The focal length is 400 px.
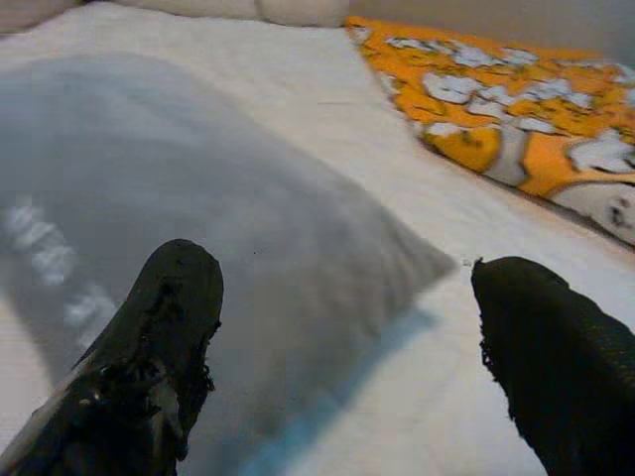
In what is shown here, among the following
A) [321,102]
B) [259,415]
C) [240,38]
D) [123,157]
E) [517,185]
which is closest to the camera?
[259,415]

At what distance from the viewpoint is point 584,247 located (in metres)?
0.460

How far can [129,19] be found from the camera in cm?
95.6

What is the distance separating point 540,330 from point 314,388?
0.170m

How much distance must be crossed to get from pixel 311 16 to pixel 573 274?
97.4 cm

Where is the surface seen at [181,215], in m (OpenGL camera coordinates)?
(-0.075, 0.012, -0.226)

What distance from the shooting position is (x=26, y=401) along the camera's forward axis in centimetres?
26.0

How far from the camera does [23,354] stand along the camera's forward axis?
0.913 feet

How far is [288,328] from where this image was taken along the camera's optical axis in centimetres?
21.5

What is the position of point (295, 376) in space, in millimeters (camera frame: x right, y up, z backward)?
(-11, -74, -215)

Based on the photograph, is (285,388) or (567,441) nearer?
(567,441)

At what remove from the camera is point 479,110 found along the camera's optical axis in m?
0.722

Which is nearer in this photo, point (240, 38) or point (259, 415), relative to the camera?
point (259, 415)

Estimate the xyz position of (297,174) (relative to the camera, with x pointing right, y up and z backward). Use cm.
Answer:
(-1.2, 4.0, -26.1)

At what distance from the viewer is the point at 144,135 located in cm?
25.6

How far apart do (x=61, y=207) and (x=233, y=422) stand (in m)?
0.158

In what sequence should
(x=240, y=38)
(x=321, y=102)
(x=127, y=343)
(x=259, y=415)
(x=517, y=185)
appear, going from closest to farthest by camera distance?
(x=127, y=343) < (x=259, y=415) < (x=517, y=185) < (x=321, y=102) < (x=240, y=38)

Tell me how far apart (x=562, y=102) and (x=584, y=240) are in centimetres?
48.9

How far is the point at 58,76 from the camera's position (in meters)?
0.303

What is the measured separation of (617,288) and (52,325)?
49.1 centimetres

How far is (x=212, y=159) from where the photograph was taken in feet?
0.816

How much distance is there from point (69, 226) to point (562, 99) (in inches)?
36.89

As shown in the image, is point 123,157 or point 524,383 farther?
point 123,157
